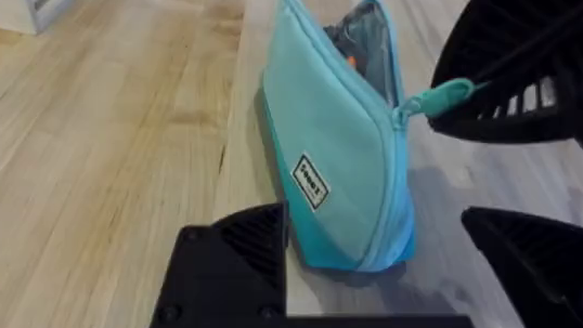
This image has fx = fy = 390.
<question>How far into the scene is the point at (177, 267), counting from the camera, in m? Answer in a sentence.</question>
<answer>Along the camera's viewing axis, the point at (177, 267) is 0.127 m out.</answer>
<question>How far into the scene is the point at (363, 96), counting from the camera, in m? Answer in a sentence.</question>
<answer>Along the camera's viewing axis, the point at (363, 96) is 0.214 m out.</answer>
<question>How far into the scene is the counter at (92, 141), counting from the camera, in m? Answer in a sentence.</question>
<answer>Along the camera's viewing axis, the counter at (92, 141) is 0.294 m out.</answer>
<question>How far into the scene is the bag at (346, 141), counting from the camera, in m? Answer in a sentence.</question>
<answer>Along the camera's viewing axis, the bag at (346, 141) is 0.221 m out.</answer>
